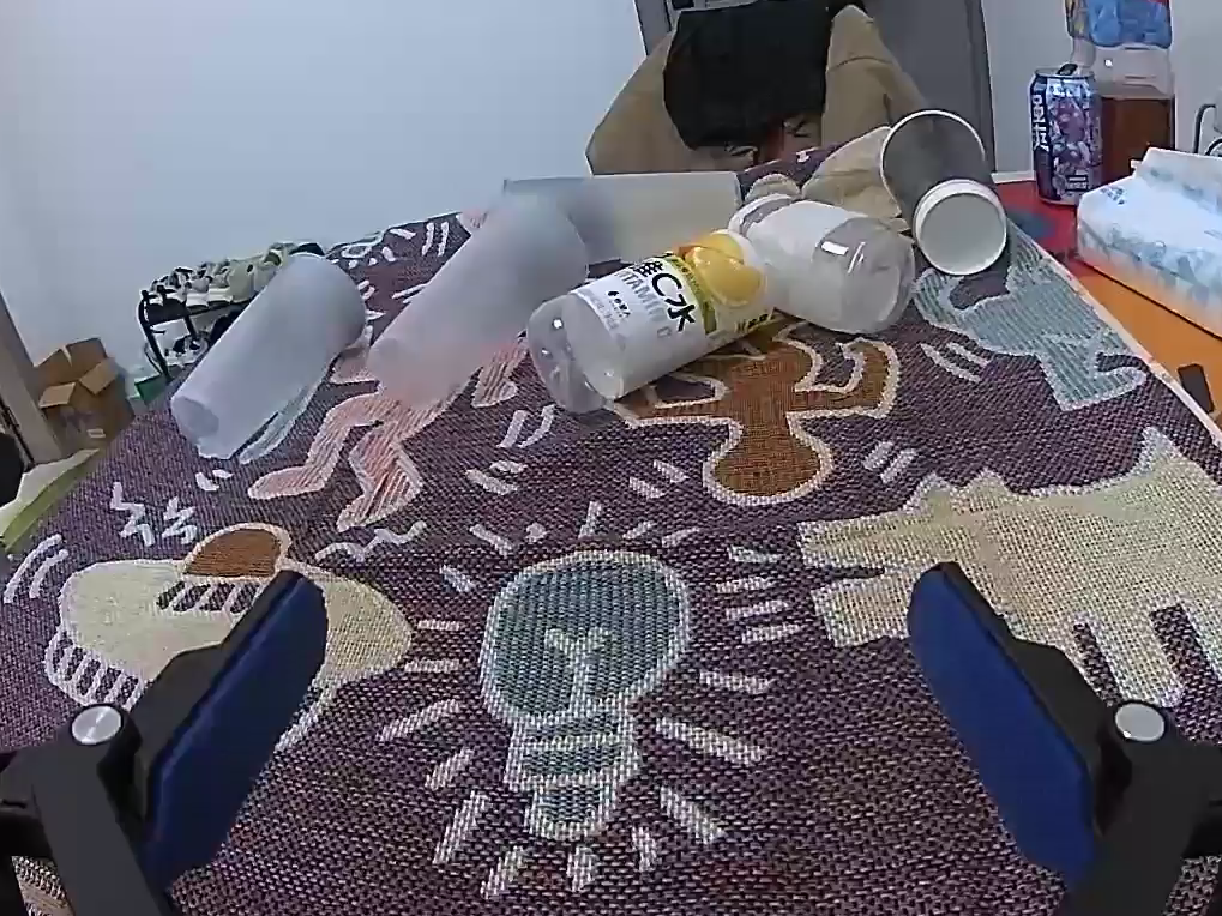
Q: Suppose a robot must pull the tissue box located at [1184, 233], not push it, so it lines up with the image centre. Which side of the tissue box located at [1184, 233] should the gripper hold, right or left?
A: left
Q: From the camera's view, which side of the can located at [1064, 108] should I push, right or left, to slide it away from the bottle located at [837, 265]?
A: left
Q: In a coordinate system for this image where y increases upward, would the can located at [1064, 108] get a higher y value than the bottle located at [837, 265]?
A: yes
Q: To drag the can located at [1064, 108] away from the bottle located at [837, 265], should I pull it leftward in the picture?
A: no
